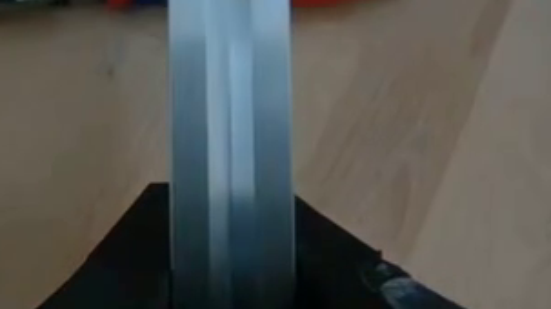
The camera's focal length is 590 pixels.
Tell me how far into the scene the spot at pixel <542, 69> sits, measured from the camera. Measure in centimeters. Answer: Around 23.9 centimeters.
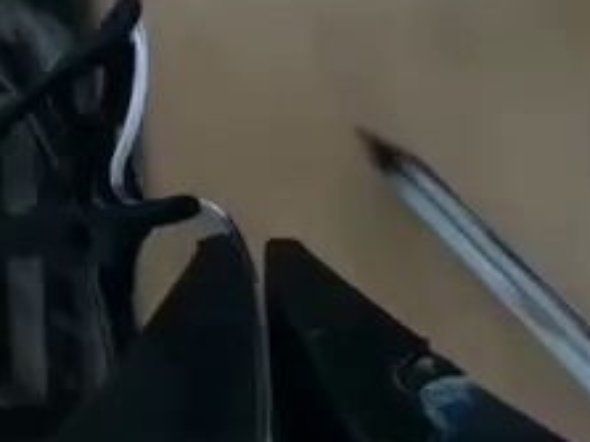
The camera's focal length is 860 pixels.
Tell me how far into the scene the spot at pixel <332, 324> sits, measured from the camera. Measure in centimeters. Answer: Around 8.3 centimeters.
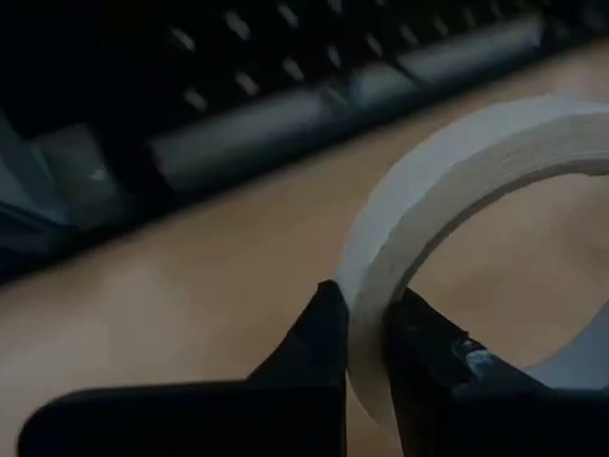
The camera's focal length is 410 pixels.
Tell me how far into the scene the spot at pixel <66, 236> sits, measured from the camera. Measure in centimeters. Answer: Around 21.7 centimeters.
